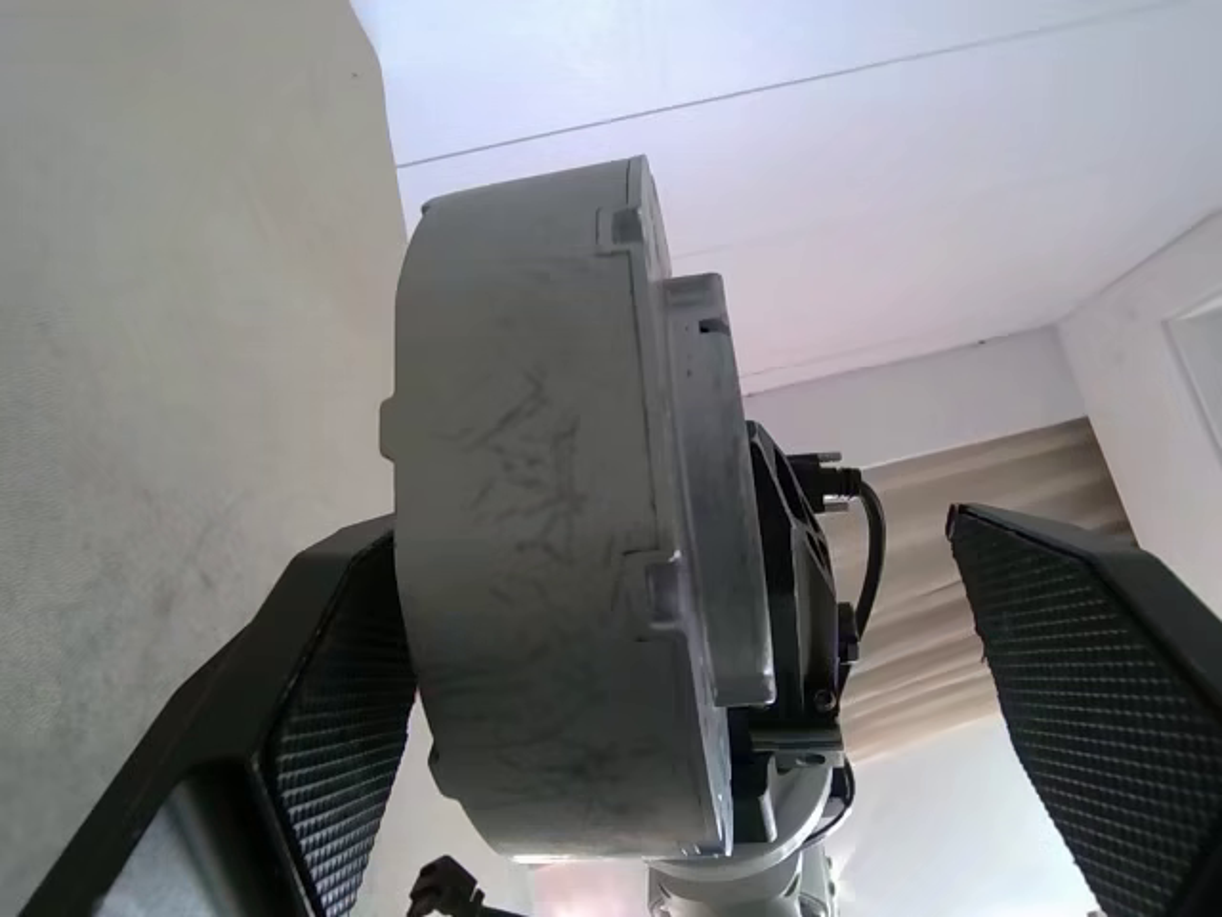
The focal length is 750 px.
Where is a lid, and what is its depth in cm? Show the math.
Pixel: (715, 499)
Endpoints: (693, 278), (745, 706)
Apparent span = sqrt((745 - 693)**2 + (706 - 278)**2) = 431 px
Real span ~ 5.1 cm
Distance from the camera = focal length * real span / apparent span = 750 * 5.1 / 431 = 8.9 cm
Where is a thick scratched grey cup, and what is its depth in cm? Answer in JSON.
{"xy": [533, 518], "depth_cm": 7.4}
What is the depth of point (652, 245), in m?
0.087
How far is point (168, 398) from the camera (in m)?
0.249
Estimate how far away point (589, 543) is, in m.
0.073
